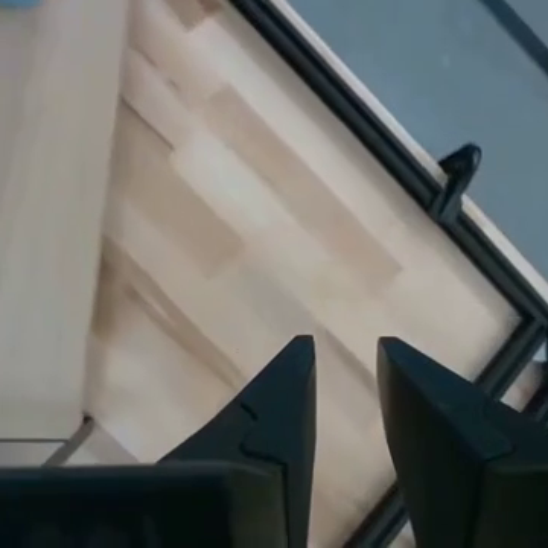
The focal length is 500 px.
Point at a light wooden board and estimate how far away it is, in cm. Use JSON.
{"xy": [271, 242], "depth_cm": 41.6}
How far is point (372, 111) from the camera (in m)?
0.439
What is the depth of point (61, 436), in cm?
32.0
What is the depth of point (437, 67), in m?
1.473
